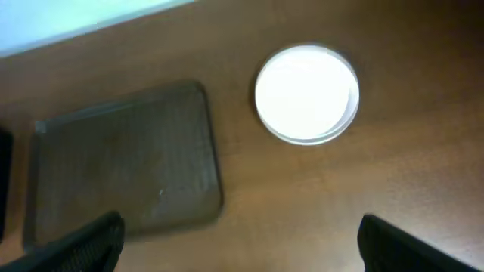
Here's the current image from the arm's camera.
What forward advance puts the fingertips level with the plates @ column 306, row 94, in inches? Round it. It's 16 inches.
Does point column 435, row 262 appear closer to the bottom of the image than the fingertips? Yes.
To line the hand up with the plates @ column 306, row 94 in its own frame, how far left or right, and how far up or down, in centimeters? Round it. It's 13 centimeters right and 5 centimeters down.
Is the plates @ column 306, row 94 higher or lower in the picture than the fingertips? In the picture, the plates @ column 306, row 94 appears higher than the fingertips.
